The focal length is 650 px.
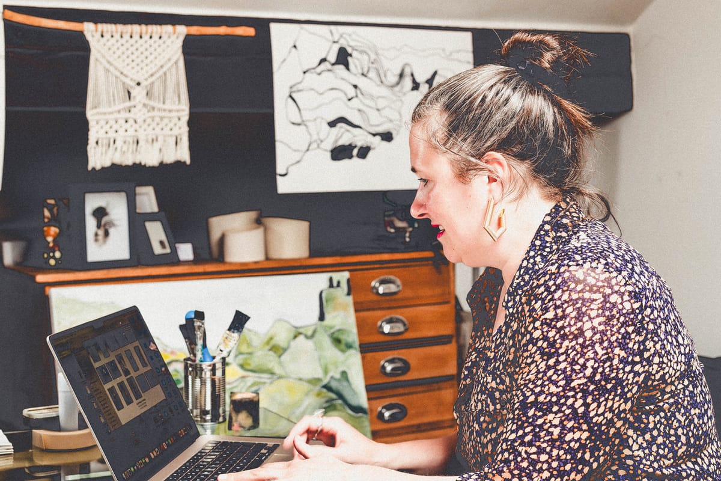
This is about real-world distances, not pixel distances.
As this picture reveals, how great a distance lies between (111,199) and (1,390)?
86 cm

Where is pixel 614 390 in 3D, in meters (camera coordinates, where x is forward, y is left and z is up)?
(0.91, -0.35, -0.21)

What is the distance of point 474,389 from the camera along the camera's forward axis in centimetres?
121

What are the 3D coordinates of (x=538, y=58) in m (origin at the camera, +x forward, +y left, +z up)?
(1.21, -0.33, 0.34)

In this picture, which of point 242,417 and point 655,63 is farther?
point 655,63

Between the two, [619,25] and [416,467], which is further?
[619,25]

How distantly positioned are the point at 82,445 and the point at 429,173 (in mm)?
909

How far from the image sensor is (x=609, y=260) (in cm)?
96

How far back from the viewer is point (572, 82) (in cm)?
291

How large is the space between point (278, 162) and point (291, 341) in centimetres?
73

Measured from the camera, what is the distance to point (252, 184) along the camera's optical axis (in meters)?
2.98

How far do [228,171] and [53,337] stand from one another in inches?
75.1

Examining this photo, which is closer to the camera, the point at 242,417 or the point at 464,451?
the point at 464,451

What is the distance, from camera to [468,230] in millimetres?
1150

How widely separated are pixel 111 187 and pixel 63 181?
41cm

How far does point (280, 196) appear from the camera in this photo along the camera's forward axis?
3.01 metres

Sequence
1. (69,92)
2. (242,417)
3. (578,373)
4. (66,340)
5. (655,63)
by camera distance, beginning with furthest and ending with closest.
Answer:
(655,63), (69,92), (242,417), (66,340), (578,373)

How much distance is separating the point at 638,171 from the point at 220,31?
1.91 metres

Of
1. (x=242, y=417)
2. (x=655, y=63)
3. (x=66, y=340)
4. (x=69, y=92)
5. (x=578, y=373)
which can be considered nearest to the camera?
(x=578, y=373)

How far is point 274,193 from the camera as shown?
301cm

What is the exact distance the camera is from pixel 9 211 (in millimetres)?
2604

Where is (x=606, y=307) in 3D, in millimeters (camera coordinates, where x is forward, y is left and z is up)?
(908, -343, -94)

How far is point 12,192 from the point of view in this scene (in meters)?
2.62
